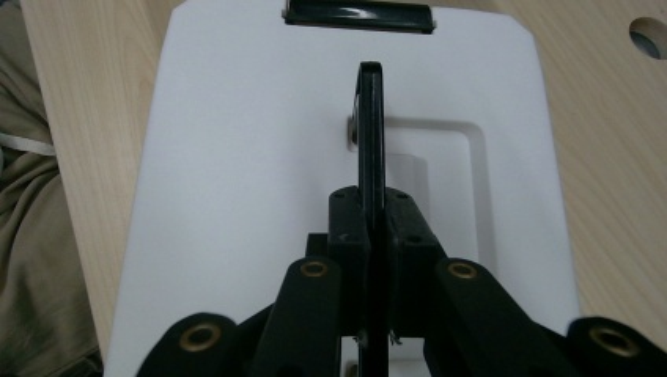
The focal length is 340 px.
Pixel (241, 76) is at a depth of 14 centimeters.
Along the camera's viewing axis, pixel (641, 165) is 28 centimeters out.
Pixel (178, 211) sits 11 centimeters from the camera.
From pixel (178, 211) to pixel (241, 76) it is 6 centimeters.
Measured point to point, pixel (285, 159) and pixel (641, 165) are 32 centimeters apart.
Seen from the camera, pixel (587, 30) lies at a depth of 32 centimeters.
